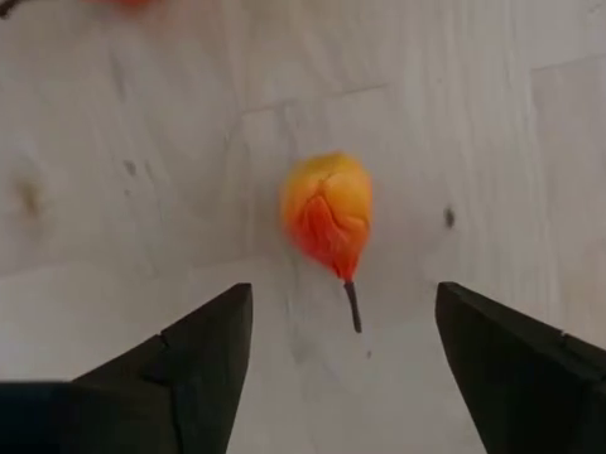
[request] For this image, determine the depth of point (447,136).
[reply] 5.0 inches
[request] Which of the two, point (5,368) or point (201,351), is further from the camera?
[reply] Point (5,368)
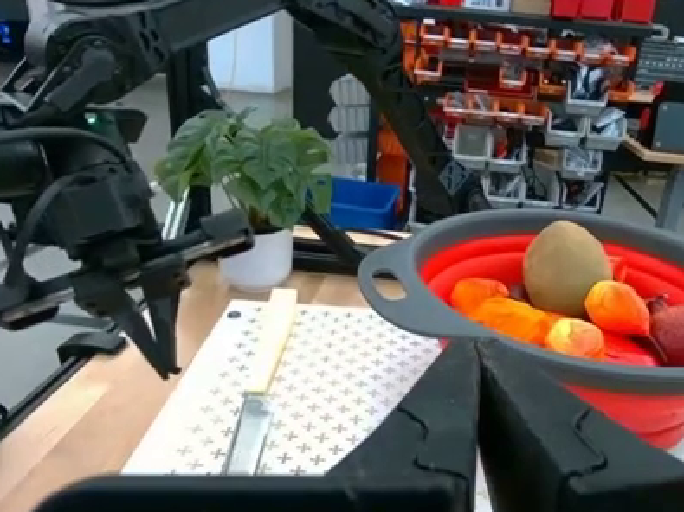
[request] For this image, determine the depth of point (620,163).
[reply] 91.4 inches
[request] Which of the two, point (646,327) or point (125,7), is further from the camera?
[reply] Point (125,7)
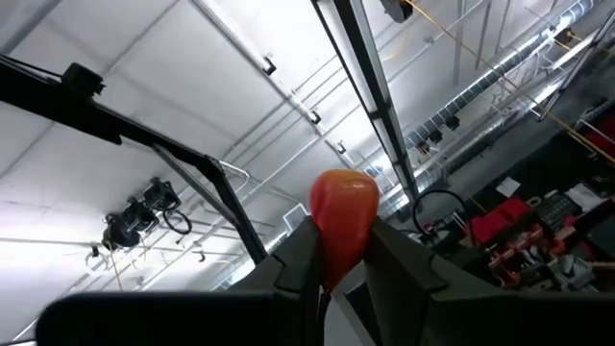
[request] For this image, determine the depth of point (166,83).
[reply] 82.4 inches
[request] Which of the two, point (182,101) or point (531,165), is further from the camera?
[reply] Point (531,165)
